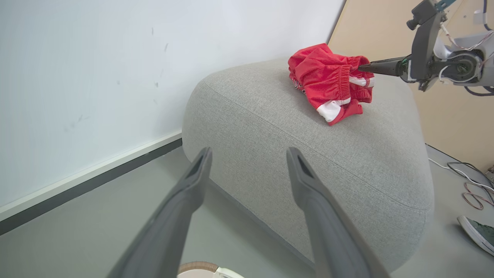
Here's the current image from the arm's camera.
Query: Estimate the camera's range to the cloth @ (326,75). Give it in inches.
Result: 13.8 inches.
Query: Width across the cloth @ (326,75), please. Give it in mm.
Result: 165 millimeters.
